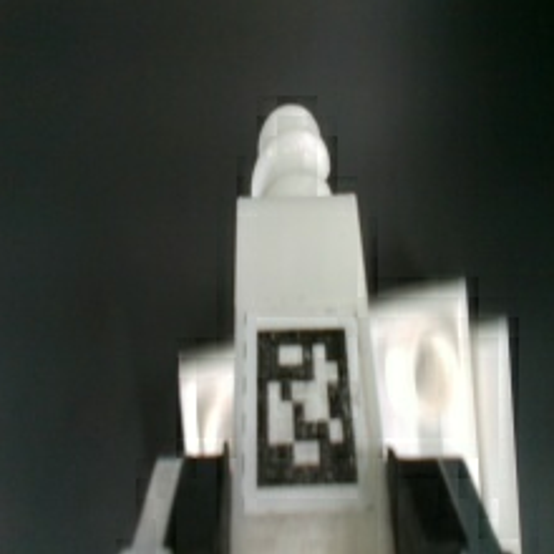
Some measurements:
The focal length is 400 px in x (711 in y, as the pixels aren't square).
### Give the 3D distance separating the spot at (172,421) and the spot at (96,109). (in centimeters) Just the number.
10.3

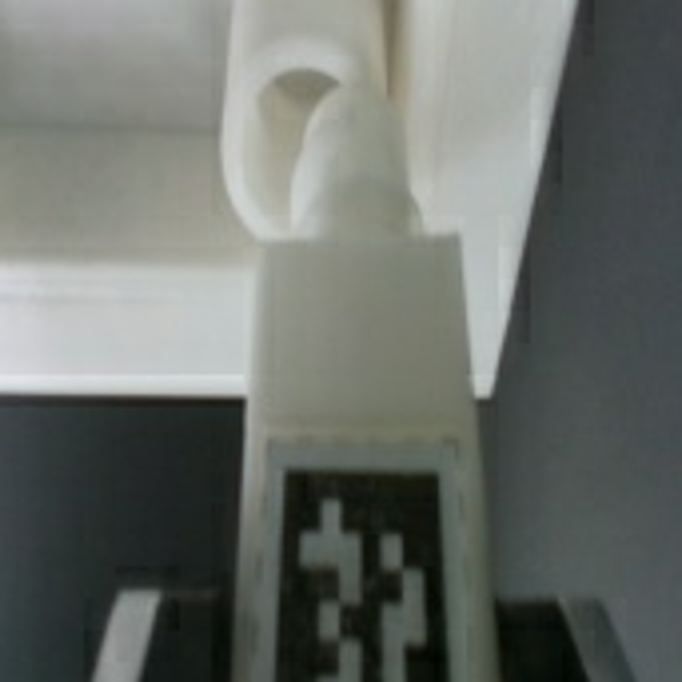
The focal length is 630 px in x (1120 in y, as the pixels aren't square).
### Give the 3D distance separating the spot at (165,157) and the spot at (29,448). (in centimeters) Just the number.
10.4

